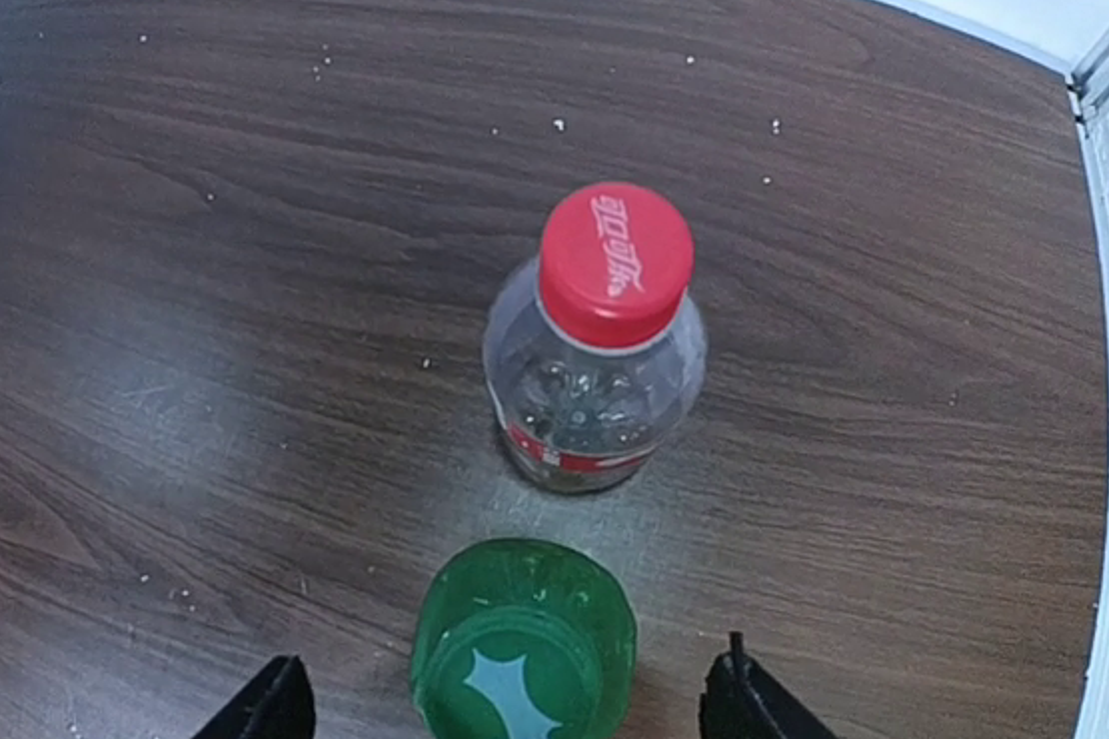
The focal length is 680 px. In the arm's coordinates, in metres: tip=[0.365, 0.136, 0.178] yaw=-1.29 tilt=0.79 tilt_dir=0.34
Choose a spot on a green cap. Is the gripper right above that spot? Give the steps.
Green cap: pixel (508, 696)
Going straight down, the gripper lands at: (511, 690)
Gap right in the image ≈ -0.001 m
Gap up in the image ≈ -0.002 m
Image right, in the arm's axes = (cos(yaw), sin(yaw)) = (cos(-1.29), sin(-1.29)) = (0.277, -0.961)
Image up, in the arm's axes = (-sin(yaw), cos(yaw)) = (0.961, 0.277)
Move = gap right × image right + gap up × image up = -0.001 × (0.277, -0.961) + (-0.002) × (0.961, 0.277) = (-0.002, 0.000) m
New position = tip + move = (0.365, 0.136) + (-0.002, 0.000) = (0.363, 0.136) m
Distance to move = √((-0.002)² + 0.000²) = 0.002 m
Lined up (within 0.02 m)? 0.002 < 0.02, so yes
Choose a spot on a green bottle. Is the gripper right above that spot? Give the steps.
Green bottle: pixel (524, 628)
Going straight down, the gripper lands at: (511, 690)
Gap right in the image ≈ 0.003 m
Gap up in the image ≈ 0.010 m
Image right, in the arm's axes = (cos(yaw), sin(yaw)) = (cos(-1.29), sin(-1.29)) = (0.277, -0.961)
Image up, in the arm's axes = (-sin(yaw), cos(yaw)) = (0.961, 0.277)
Move = gap right × image right + gap up × image up = 0.003 × (0.277, -0.961) + 0.010 × (0.961, 0.277) = (0.010, 0.000) m
New position = tip + move = (0.365, 0.136) + (0.010, 0.000) = (0.375, 0.136) m
Distance to move = √(0.010² + 0.000²) = 0.010 m
Lined up (within 0.02 m)? 0.010 < 0.02, so yes
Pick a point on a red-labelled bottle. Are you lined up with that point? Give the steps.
Red-labelled bottle: pixel (596, 332)
Going straight down, the gripper lands at: (511, 690)
Gap right in the image ≈ 0.017 m
Gap up in the image ≈ 0.064 m
Image right, in the arm's axes = (cos(yaw), sin(yaw)) = (cos(-1.29), sin(-1.29)) = (0.277, -0.961)
Image up, in the arm's axes = (-sin(yaw), cos(yaw)) = (0.961, 0.277)
Move = gap right × image right + gap up × image up = 0.017 × (0.277, -0.961) + 0.064 × (0.961, 0.277) = (0.066, 0.001) m
New position = tip + move = (0.365, 0.136) + (0.066, 0.001) = (0.431, 0.137) m
Distance to move = √(0.066² + 0.001²) = 0.066 m
Lined up (within 0.02 m)? 0.066 ≥ 0.02, so no
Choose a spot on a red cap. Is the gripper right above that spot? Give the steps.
Red cap: pixel (618, 242)
Going straight down, the gripper lands at: (511, 690)
Gap right in the image ≈ 0.021 m
Gap up in the image ≈ 0.078 m
Image right, in the arm's axes = (cos(yaw), sin(yaw)) = (cos(-1.29), sin(-1.29)) = (0.277, -0.961)
Image up, in the arm's axes = (-sin(yaw), cos(yaw)) = (0.961, 0.277)
Move = gap right × image right + gap up × image up = 0.021 × (0.277, -0.961) + 0.078 × (0.961, 0.277) = (0.081, 0.001) m
New position = tip + move = (0.365, 0.136) + (0.081, 0.001) = (0.446, 0.137) m
Distance to move = √(0.081² + 0.001²) = 0.081 m
Lined up (within 0.02 m)? 0.081 ≥ 0.02, so no
